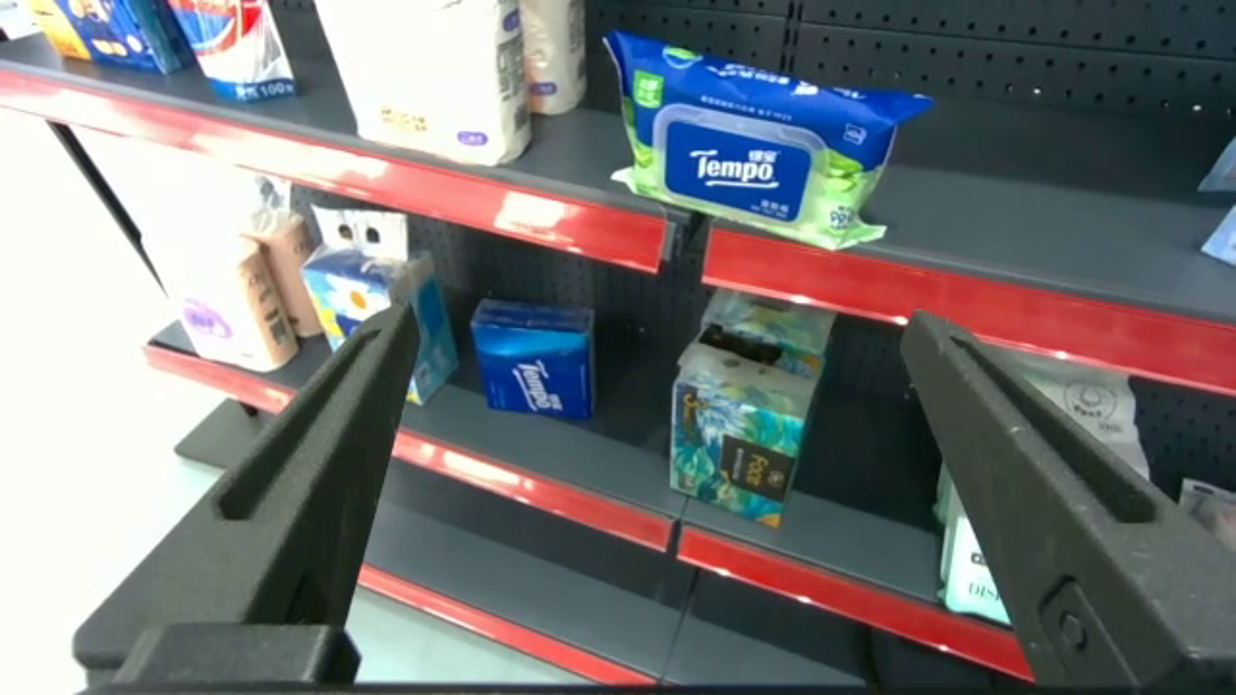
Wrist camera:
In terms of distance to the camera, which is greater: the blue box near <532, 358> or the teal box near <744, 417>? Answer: The blue box, by depth.
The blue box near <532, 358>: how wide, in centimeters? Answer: Probably around 15.5 centimeters.
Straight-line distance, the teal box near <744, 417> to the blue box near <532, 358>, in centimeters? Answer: Somewhere around 29.9 centimeters.
